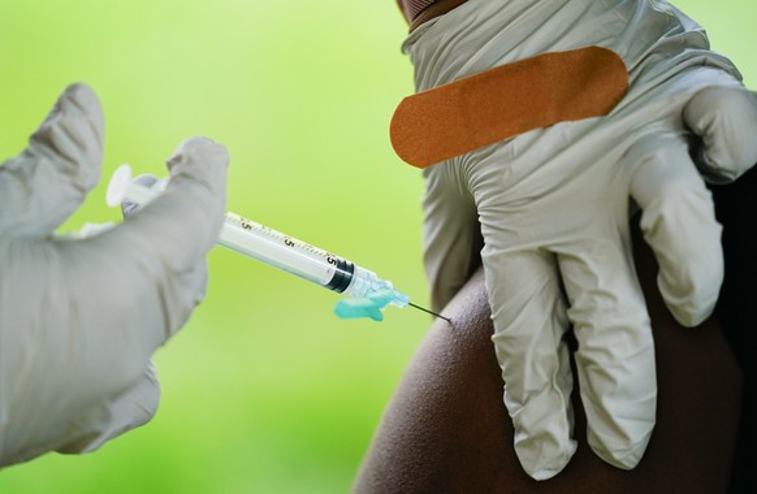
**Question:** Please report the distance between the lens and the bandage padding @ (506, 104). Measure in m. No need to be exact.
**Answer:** 0.36 m.

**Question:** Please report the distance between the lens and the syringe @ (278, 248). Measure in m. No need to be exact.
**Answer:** 0.38 m.

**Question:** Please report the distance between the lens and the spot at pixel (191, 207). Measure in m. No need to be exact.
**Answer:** 0.31 m.

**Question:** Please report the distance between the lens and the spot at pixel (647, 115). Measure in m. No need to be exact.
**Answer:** 0.35 m.

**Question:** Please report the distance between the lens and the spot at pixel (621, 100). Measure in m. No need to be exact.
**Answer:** 0.35 m.

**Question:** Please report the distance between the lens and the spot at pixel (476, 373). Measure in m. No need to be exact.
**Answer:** 0.37 m.

